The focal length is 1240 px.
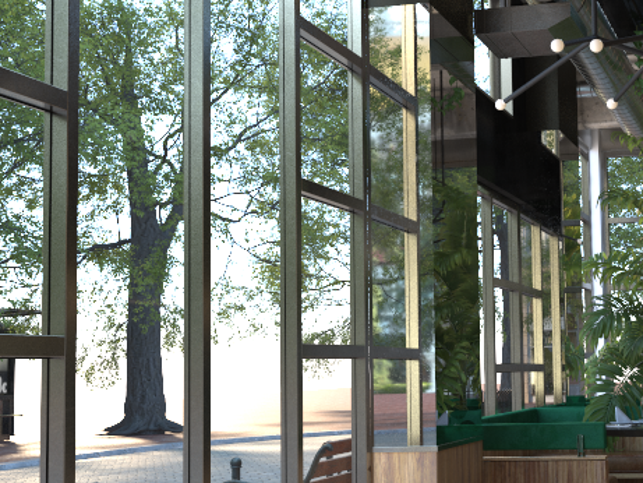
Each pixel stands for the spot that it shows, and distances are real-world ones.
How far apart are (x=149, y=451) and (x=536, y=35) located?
426 centimetres

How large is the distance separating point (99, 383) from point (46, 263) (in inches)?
20.2

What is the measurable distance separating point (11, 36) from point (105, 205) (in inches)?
28.6

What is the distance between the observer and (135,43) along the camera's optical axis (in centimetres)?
489

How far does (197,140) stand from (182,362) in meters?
0.91

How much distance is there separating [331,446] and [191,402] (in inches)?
62.3

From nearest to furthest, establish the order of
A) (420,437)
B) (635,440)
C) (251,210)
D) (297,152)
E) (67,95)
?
1. (67,95)
2. (251,210)
3. (297,152)
4. (420,437)
5. (635,440)

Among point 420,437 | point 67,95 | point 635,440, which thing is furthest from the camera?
point 635,440

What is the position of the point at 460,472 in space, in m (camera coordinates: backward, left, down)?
(-7.24, -0.81, 1.36)

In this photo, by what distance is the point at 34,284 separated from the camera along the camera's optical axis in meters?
4.21

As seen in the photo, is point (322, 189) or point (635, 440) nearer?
point (322, 189)

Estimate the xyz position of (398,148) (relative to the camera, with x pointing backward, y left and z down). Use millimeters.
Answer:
(-7045, -433, -525)

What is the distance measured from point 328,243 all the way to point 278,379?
3.17ft

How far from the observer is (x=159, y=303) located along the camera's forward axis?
16.3 ft

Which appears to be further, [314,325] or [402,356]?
[402,356]

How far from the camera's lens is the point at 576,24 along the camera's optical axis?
7927 millimetres

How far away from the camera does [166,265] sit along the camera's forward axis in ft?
16.5

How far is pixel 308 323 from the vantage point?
6.35 m

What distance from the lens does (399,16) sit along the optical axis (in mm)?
7117

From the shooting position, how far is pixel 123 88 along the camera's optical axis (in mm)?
4789

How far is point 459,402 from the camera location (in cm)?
729

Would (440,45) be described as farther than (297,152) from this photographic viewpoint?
Yes

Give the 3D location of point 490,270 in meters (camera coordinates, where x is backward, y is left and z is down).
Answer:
(-9.81, -1.34, 0.23)
